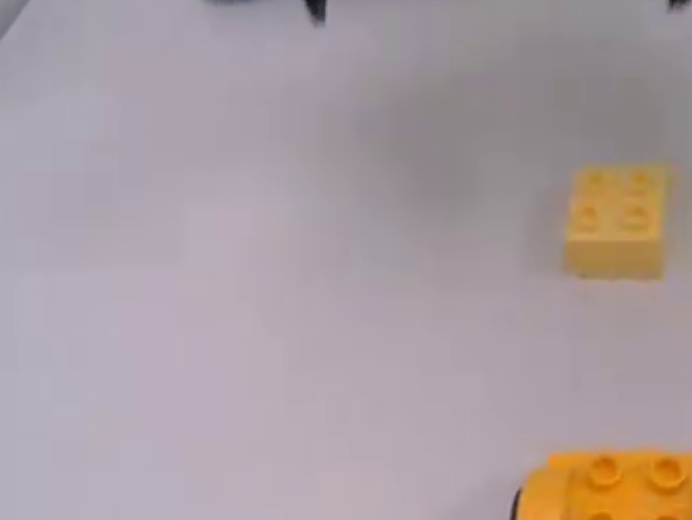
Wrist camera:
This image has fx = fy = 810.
Can you tell me whether the surface at 253,123 or the surface at 332,195 is closer to the camera?
The surface at 332,195
What distance separates the surface at 104,434 from the camera? (Unit: cm) No need to be exact.
30 cm
Looking at this photo, is the surface at 438,477 or the surface at 382,255 farther from where the picture was taken?
The surface at 382,255
